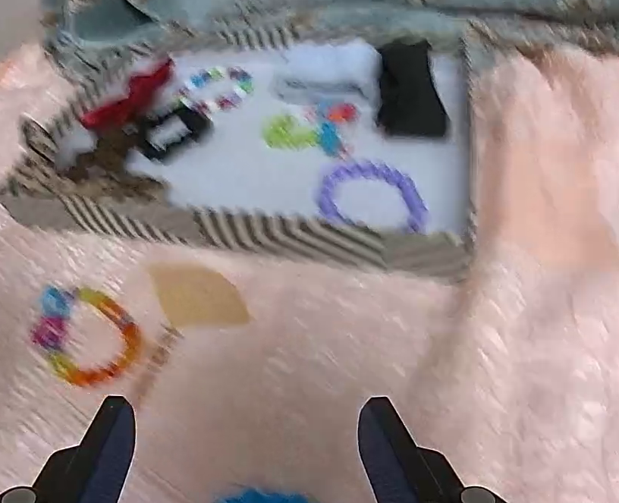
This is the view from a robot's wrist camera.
- Tell me how far into the scene the pink quilt near [577, 328] sits, measured from the camera. Give it in mm. Return JSON.
- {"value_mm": 204}
- Tell me how far into the scene the point at [296, 397] sits, measured from the camera. Give it in mm. Return JSON.
- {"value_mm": 207}
- Tell me how far into the scene the point at [531, 52] sits, measured from the camera. Give it in mm. Return JSON.
- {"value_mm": 357}
- Tell me how far into the scene the point at [61, 180] sits, measured from the camera. Give it in mm. Return JSON.
- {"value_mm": 308}
